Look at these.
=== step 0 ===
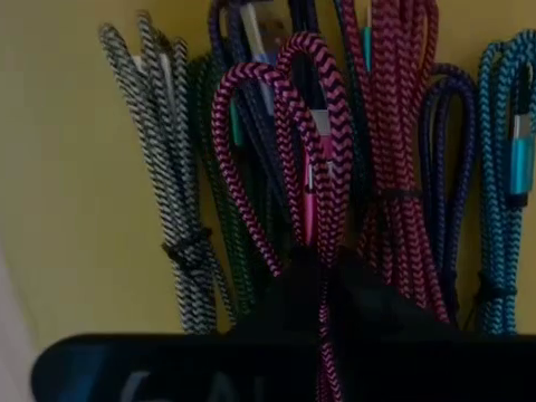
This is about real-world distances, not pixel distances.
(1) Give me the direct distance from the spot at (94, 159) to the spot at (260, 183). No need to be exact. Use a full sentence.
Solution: A string stretched from the spot at (94, 159) to the spot at (260, 183) would measure 65mm.
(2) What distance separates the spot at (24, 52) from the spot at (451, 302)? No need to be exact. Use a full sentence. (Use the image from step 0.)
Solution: Measured in 3D, the distance from the spot at (24, 52) to the spot at (451, 302) is 171mm.
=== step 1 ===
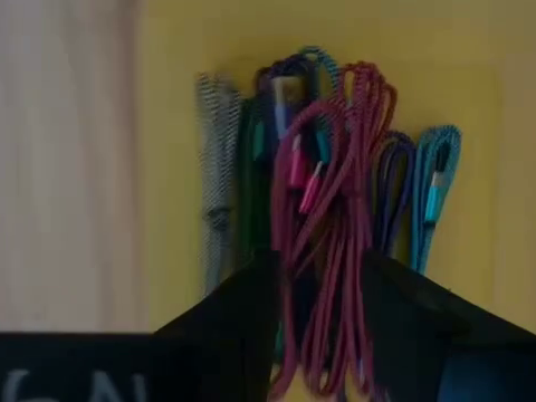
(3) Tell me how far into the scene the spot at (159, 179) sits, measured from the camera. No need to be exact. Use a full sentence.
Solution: Looking through the camera, the spot at (159, 179) is about 206mm away.
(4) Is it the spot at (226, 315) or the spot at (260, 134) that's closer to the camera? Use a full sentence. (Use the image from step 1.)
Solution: Weighing the spot at (226, 315) against the spot at (260, 134) for camera distance, the nearer is the spot at (226, 315).
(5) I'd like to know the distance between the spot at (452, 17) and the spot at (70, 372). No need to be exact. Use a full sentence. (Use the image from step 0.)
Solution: The actual distance between the spot at (452, 17) and the spot at (70, 372) is close to 142mm.
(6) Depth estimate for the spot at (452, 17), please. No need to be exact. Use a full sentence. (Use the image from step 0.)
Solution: The camera's distance to the spot at (452, 17) comes out to 119mm.
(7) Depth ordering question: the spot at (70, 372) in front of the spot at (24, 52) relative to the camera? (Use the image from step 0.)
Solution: yes
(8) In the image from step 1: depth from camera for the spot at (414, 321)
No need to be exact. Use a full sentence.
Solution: The spot at (414, 321) lies at roughly 69mm from the camera.
